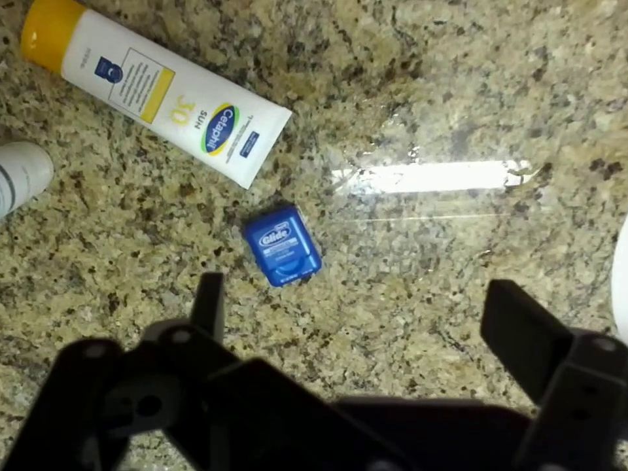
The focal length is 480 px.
Do you know how wide the floss at [283, 246] is?
4 cm.

Can you see whether the floss at [283, 246] or the yellow cap at [50, 34] is farther from the camera?
The floss.

